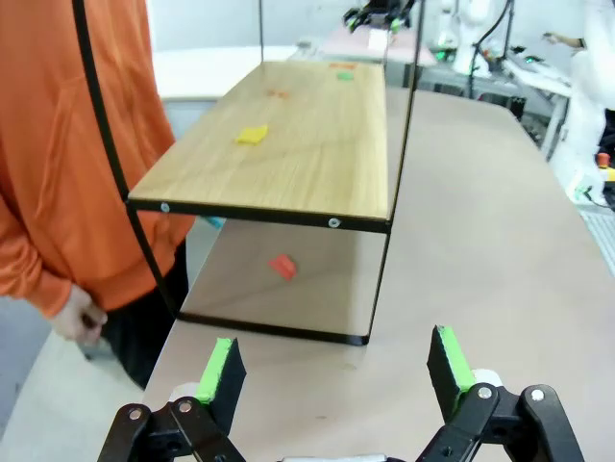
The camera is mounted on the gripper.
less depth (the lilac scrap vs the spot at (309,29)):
no lilac scrap visible
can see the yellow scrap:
yep
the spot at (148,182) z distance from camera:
259 millimetres
